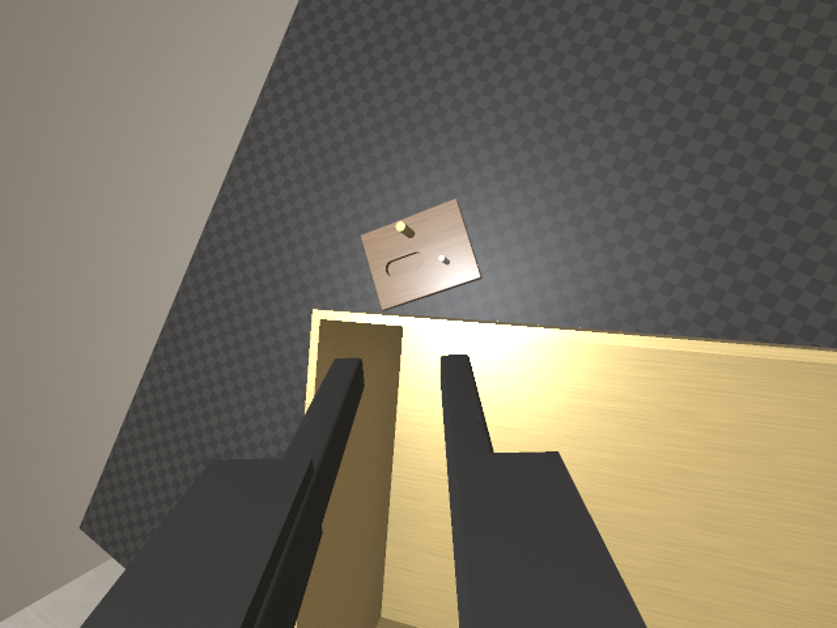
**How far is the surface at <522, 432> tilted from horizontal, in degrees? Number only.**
0

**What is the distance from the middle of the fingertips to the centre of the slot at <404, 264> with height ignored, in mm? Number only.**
81

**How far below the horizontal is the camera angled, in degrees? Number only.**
75

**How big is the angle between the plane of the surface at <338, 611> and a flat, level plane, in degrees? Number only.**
90

